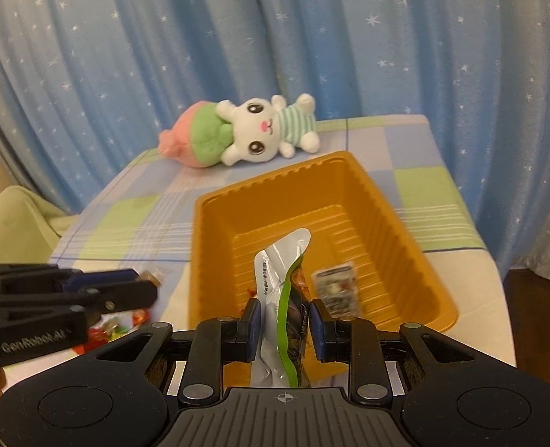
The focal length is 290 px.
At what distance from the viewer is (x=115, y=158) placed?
0.97 m

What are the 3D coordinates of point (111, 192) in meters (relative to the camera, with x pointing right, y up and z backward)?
(-0.420, 0.083, -0.685)

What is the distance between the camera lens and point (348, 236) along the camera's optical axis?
35.7 cm

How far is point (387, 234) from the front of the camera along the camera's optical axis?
0.27 m

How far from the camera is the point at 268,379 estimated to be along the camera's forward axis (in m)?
0.11

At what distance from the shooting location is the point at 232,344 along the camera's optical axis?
89 millimetres

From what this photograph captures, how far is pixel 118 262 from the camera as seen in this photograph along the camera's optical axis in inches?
17.95

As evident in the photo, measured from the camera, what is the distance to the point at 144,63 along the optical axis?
2.305 ft

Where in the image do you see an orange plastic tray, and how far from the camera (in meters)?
(413, 246), 0.238 meters

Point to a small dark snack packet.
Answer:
[337,290]

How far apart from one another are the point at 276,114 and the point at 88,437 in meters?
0.54

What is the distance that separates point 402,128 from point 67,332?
605 mm

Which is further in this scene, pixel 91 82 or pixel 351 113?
pixel 91 82

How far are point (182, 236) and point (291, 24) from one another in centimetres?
51.6

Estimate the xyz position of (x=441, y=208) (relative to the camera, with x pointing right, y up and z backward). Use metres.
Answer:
(0.216, 0.021, -0.345)

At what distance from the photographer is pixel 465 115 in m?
0.63

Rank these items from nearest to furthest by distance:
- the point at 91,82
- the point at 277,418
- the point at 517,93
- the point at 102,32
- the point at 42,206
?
the point at 277,418 < the point at 517,93 < the point at 102,32 < the point at 91,82 < the point at 42,206

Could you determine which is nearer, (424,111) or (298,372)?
(298,372)

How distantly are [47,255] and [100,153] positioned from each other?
2.167ft

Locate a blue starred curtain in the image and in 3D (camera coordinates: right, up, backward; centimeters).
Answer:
(127,59), at (-42.8, 47.5, -68.7)
